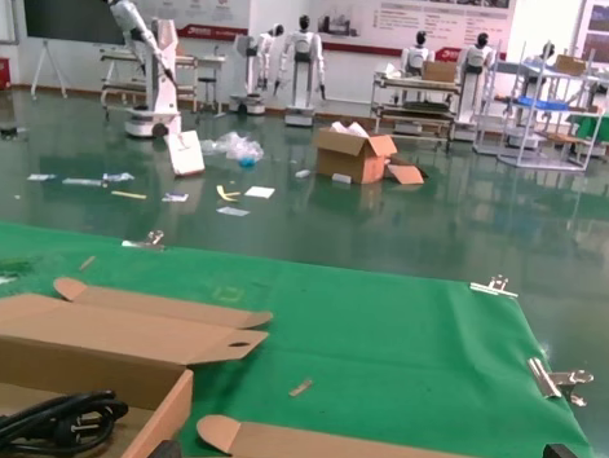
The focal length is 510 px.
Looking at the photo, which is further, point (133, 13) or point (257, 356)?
point (133, 13)

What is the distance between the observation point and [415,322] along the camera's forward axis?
702mm

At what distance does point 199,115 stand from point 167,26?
5.873 feet

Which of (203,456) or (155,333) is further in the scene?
(155,333)

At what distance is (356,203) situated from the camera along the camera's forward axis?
397.5 centimetres

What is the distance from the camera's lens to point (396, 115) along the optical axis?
683.8 cm

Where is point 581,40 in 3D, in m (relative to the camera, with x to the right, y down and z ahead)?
(3.440, -2.342, 6.111)

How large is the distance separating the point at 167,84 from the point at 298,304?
5.176m

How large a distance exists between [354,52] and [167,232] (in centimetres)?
470.1

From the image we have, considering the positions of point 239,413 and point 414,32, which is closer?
point 239,413

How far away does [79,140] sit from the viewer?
5283 millimetres

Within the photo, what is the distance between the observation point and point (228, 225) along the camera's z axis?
3276mm

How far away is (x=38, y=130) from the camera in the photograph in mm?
5658

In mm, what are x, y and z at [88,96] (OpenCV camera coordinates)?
(-3026, -1862, 7296)

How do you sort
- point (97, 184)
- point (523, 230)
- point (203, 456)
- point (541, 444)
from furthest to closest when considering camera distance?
1. point (97, 184)
2. point (523, 230)
3. point (541, 444)
4. point (203, 456)

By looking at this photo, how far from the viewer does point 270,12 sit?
684.4 cm

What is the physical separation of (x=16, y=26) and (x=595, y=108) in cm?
767.2

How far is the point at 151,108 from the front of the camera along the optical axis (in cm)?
549.5

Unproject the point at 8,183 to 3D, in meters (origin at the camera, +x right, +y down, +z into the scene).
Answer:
(-2.173, -0.336, 3.828)

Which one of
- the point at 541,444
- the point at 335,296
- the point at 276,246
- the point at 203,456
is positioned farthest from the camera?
the point at 276,246

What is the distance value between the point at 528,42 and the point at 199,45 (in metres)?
4.342

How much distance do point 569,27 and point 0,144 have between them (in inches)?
257.79

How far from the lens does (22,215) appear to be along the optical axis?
322.2 cm
